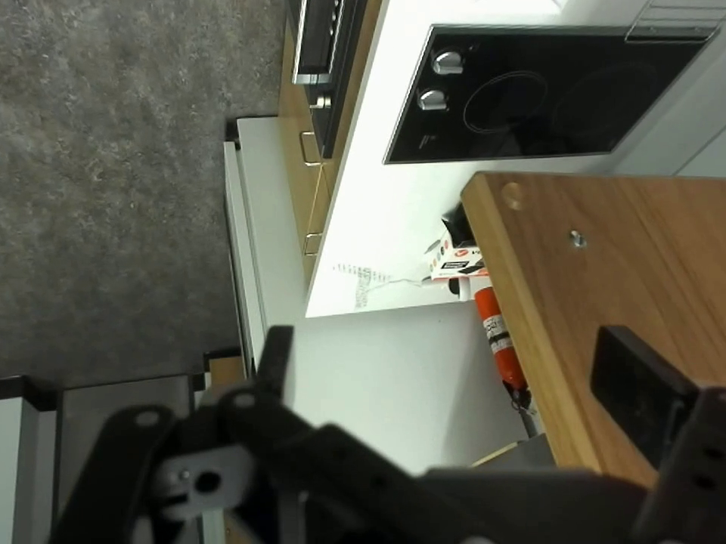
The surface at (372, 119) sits 38.0 inches from the camera.
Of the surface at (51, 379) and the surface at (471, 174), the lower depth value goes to the surface at (471, 174).
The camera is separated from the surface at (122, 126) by 79.0 inches.
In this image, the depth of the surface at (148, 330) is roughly 139.2 inches.
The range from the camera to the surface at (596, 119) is 42.9 inches.
